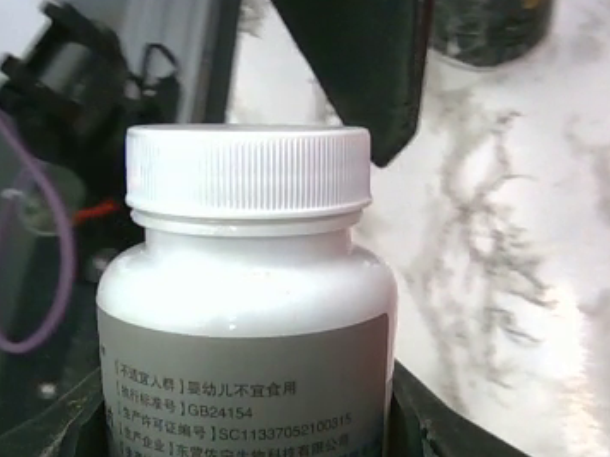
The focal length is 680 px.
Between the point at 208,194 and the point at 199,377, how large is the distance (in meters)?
0.025

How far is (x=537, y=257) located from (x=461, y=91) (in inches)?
5.81

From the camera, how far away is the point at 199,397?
9.2 cm

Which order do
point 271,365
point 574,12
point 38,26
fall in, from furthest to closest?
point 574,12, point 38,26, point 271,365

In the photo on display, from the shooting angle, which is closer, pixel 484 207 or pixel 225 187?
pixel 225 187

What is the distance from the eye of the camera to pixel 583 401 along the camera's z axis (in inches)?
14.31

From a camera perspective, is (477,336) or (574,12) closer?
(477,336)

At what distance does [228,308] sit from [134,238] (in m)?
0.441

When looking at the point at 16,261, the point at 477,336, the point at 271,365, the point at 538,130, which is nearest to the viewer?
the point at 271,365

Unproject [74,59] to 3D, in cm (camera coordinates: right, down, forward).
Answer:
(-14.8, -10.8, 43.6)

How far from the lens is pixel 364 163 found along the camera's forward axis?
0.103 meters

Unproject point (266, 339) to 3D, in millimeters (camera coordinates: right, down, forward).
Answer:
(-5, 15, 90)

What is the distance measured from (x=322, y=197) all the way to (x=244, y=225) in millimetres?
12

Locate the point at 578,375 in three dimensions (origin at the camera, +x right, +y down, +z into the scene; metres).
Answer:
(0.152, 0.082, 0.372)

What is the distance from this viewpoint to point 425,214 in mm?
456

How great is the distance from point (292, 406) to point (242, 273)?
0.020 metres

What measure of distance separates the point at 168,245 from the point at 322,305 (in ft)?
0.079

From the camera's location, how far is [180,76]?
60.6 cm

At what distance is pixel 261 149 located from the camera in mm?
92

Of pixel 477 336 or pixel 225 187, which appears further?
pixel 477 336

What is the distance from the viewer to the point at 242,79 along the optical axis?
58.1 centimetres

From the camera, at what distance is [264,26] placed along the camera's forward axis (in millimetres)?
609

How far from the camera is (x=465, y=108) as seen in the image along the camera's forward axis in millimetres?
494
